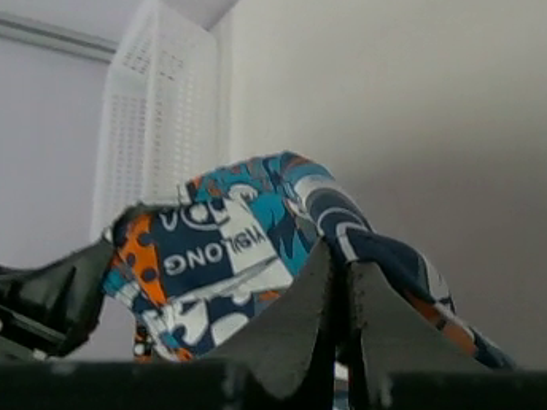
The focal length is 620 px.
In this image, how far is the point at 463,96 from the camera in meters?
0.385

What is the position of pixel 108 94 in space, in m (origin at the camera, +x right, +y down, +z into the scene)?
(-0.232, -0.160, 0.936)

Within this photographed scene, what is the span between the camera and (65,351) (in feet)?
1.670

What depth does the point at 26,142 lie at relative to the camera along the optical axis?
0.932 metres

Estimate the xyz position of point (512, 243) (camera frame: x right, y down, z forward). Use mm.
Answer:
(132, 21, 332)

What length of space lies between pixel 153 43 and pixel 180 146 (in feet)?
0.417

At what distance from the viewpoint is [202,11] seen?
2.415 feet

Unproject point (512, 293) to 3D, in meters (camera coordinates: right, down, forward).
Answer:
(0.131, 0.048, 0.328)

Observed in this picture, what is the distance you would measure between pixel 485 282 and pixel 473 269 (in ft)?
0.043

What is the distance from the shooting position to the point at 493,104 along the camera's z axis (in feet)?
1.181

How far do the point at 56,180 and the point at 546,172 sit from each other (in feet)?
2.525

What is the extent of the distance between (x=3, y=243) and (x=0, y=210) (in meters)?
0.046

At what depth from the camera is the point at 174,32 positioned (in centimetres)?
78.2

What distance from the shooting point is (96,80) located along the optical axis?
0.913 meters

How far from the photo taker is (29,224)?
2.988 ft

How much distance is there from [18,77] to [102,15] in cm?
22.0

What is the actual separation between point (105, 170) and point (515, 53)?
0.706 metres

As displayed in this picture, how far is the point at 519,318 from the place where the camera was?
0.322m
